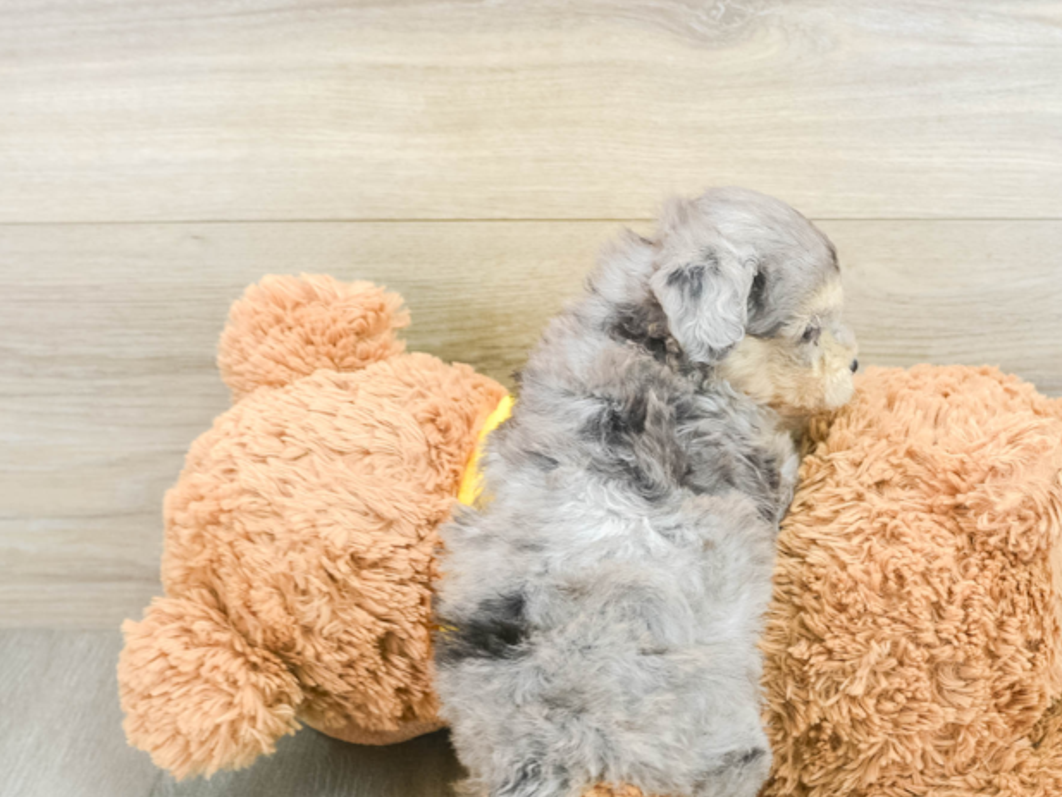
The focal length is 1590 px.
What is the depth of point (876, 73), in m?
0.633
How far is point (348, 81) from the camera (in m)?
0.635
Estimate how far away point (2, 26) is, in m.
0.634
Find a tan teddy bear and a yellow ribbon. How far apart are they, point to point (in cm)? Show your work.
Tan teddy bear: at (851, 641), depth: about 56.3 cm
Yellow ribbon: at (474, 458), depth: about 58.7 cm
Gap in the image plane: about 15.1 cm
Depth gap = 58.7 - 56.3 = 2.4 cm
Straight-line distance = sqrt(gap in the image plane^2 + depth gap^2) = sqrt(15.1^2 + 2.4^2) = 15.3 cm
